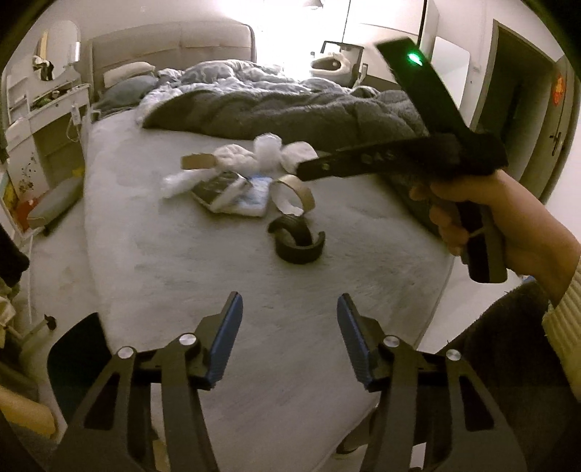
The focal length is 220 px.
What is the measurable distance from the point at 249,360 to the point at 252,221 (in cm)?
15.0

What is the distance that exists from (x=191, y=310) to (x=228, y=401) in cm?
8.0

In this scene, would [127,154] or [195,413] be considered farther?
[127,154]

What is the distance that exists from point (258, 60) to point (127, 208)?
2214mm

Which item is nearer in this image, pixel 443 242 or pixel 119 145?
pixel 443 242

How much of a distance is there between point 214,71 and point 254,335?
157.0 centimetres

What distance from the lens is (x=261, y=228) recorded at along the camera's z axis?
9.49 inches

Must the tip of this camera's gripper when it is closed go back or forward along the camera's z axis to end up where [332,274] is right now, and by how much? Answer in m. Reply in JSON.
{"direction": "forward", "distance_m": 0.076}

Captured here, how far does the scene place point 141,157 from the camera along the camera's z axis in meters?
0.357

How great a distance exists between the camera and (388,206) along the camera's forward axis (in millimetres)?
302

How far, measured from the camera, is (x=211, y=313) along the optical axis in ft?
0.544

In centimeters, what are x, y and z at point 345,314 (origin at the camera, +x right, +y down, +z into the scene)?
(2.8, 3.6, 10.2)

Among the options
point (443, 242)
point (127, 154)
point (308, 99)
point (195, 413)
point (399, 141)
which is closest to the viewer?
point (195, 413)

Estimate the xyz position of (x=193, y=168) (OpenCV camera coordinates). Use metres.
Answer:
(-0.119, -0.090, 0.250)

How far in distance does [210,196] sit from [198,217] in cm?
3.1

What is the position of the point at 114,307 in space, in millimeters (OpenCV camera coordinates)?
(-167, 64, 159)

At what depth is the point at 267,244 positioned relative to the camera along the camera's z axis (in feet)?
0.736

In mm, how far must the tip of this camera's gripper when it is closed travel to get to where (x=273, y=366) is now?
58

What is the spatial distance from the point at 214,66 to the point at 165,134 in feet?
3.643

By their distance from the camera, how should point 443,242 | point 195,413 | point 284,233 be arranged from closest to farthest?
point 195,413 → point 284,233 → point 443,242

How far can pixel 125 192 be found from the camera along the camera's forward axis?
274mm

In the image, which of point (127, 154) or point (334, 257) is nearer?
point (334, 257)

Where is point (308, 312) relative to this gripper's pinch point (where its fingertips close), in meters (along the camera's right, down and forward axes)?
(0.016, 0.024, 0.046)

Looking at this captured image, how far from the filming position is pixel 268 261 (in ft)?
0.689

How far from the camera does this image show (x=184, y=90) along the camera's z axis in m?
0.834

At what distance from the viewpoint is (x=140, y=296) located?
0.167 m

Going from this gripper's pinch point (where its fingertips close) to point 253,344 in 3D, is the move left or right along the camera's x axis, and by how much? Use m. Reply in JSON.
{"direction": "left", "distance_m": 0.026}
